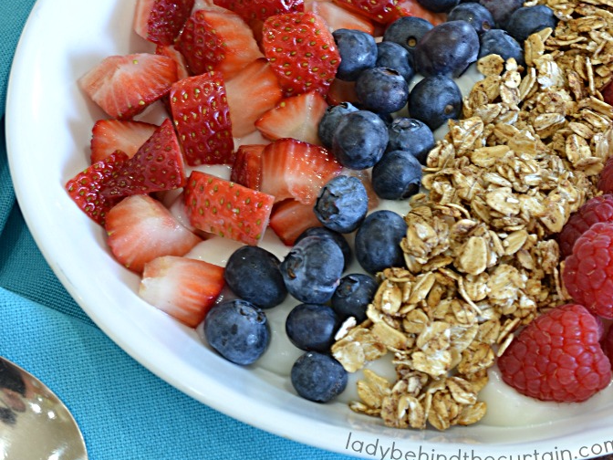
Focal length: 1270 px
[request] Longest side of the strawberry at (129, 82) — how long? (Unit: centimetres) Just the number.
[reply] 2.3
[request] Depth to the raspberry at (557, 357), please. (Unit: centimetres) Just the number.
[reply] 27.3
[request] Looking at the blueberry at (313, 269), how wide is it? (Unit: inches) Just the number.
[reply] 0.6
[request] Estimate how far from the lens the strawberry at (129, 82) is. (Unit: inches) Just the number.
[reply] 12.2
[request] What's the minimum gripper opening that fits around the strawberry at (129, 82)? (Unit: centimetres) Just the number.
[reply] 1.5
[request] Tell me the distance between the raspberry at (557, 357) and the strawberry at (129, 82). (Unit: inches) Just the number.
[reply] 4.8
